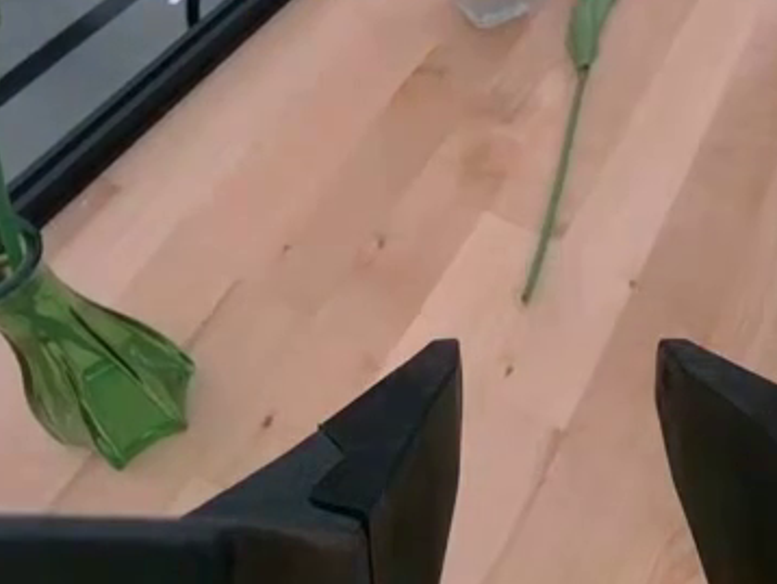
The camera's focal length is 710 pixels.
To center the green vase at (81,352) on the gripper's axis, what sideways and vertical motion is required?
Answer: The gripper should go 173 millimetres left and 72 millimetres down.
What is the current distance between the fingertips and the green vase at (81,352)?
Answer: It's 239 millimetres.
